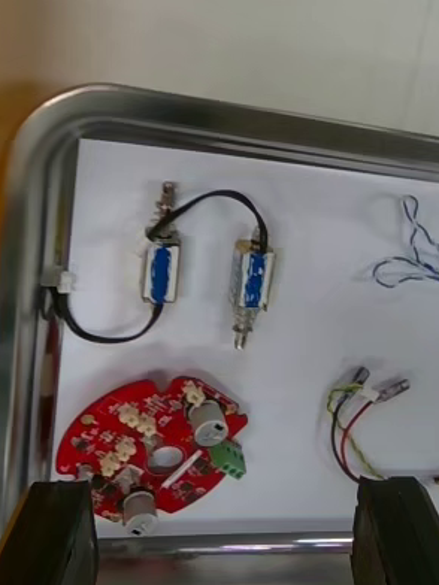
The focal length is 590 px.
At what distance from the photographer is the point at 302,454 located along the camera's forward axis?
32.6cm

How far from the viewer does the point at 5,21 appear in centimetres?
21.5

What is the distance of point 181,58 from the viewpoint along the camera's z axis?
0.23 meters

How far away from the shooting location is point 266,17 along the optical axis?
0.754 feet

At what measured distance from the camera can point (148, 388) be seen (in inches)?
10.89

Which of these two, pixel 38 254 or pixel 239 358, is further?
pixel 239 358

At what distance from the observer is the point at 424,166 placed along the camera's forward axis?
0.24 meters

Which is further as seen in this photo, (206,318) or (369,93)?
(206,318)

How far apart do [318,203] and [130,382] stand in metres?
0.12

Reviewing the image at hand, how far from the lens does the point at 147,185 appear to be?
0.25 meters

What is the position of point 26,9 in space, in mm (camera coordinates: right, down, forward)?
(-75, -108, 214)

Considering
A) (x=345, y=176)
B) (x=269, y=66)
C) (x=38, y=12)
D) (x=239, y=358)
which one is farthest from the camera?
(x=239, y=358)

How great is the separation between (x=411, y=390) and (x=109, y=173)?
196 mm

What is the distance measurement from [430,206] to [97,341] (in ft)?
0.55

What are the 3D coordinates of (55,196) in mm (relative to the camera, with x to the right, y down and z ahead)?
(-68, -40, 242)

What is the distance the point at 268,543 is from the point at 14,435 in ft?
0.52

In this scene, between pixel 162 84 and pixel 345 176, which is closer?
pixel 162 84

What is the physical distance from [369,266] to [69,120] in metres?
0.16

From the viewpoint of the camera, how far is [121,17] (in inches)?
8.70

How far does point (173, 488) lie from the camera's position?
12.41 inches

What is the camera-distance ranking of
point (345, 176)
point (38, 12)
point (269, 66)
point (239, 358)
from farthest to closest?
point (239, 358) > point (345, 176) > point (269, 66) > point (38, 12)

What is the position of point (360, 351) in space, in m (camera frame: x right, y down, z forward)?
(0.072, 0.030, 0.305)

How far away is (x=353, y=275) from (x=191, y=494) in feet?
0.47
